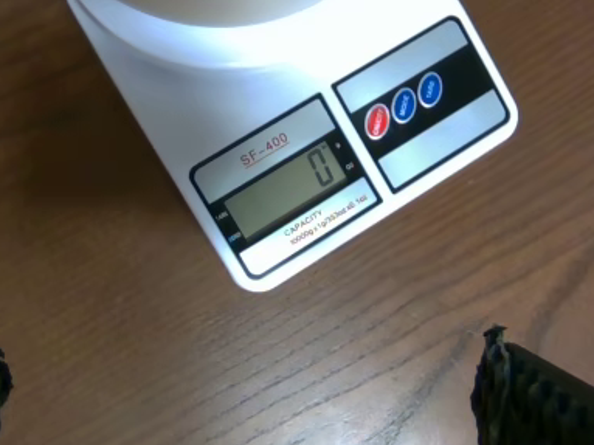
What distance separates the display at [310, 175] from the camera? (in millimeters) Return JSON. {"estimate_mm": 217}
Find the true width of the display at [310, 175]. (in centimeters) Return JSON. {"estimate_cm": 1.9}
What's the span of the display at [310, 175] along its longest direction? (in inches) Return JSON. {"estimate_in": 2.0}
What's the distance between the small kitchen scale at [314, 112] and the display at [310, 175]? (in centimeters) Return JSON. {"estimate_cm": 2.7}
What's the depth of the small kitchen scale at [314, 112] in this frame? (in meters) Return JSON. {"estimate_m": 0.217}
